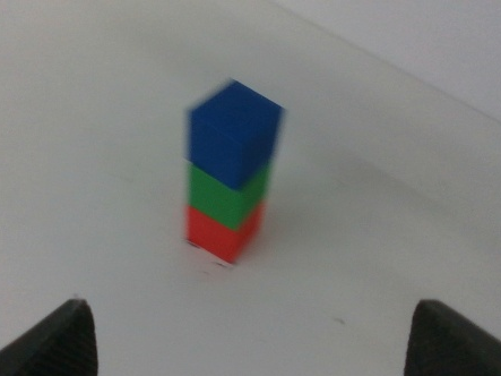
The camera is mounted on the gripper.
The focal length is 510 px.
From the look of it, the blue cube @ (235,119) is 36 cm from the camera.
Width-wise, the blue cube @ (235,119) comes in at 7 cm.
